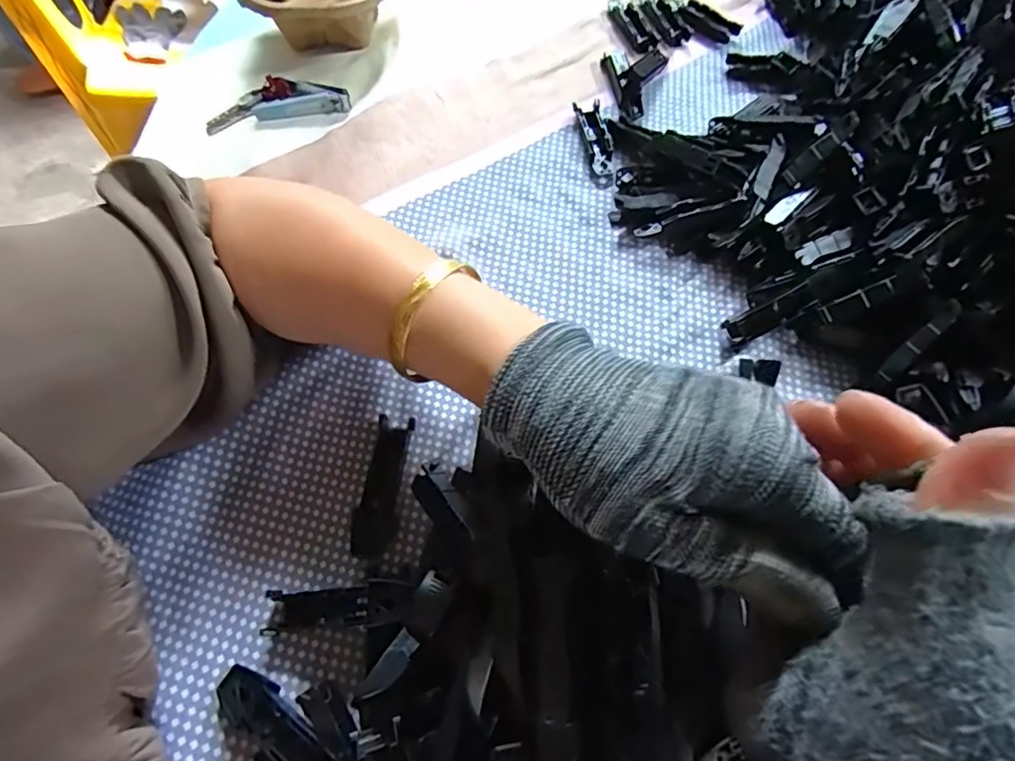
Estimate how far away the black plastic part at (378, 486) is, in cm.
27.2
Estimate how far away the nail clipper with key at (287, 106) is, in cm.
38.7
